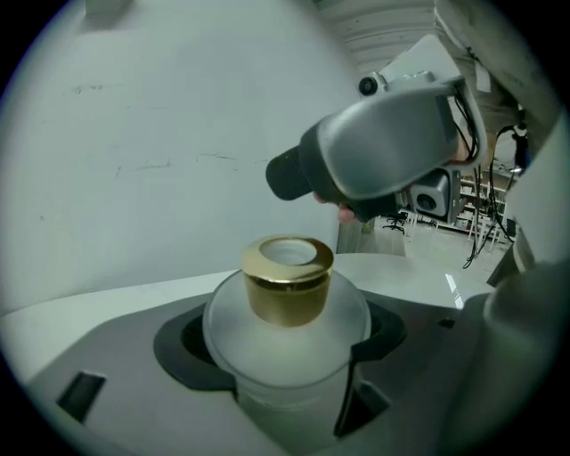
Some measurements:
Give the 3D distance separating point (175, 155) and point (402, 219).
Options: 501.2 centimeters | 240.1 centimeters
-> 501.2 centimeters
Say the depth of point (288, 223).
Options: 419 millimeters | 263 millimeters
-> 419 millimeters
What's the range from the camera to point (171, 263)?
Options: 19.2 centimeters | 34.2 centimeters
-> 19.2 centimeters
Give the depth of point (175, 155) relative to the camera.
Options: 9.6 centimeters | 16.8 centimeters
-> 16.8 centimeters
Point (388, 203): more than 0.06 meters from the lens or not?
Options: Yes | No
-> Yes
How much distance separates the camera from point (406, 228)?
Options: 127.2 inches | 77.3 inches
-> 127.2 inches
